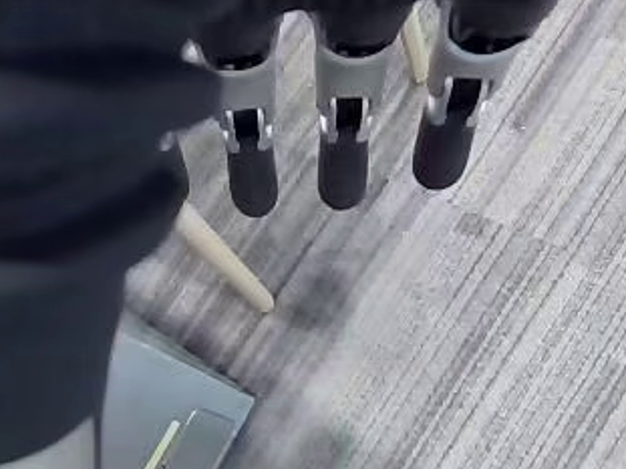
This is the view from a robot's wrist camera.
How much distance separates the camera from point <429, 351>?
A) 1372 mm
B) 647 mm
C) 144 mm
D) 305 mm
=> B
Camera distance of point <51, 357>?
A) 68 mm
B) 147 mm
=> A
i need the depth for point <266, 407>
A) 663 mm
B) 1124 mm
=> A
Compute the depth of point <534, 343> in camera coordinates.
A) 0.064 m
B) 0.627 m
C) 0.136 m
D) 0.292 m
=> B
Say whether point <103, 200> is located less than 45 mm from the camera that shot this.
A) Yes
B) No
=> B
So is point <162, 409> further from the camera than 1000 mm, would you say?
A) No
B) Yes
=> A
